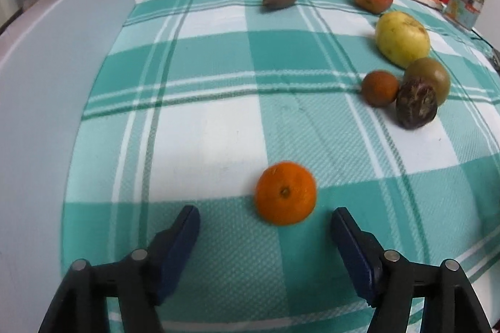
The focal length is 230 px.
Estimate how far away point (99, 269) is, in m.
0.061
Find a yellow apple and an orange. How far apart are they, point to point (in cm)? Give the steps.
Yellow apple: pixel (403, 40), depth: about 17.2 cm
Orange: pixel (286, 192), depth: about 10.6 cm
Gap across the image: about 18.1 cm
Depth gap = 17.2 - 10.6 = 6.6 cm
Straight-line distance = sqrt(gap across the image^2 + depth gap^2) = sqrt(18.1^2 + 6.6^2) = 19.3 cm
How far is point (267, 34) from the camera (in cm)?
21.2
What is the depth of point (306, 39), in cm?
21.1
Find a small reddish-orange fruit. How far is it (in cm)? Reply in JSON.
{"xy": [379, 85], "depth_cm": 15.0}
